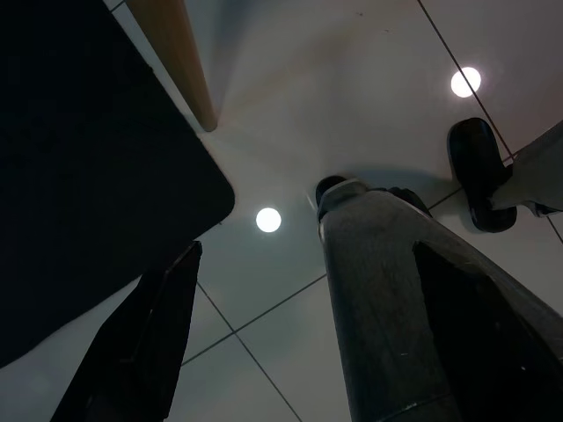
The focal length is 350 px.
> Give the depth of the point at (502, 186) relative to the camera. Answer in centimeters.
50.8
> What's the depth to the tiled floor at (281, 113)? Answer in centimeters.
56.8
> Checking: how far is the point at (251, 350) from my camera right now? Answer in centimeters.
63.8
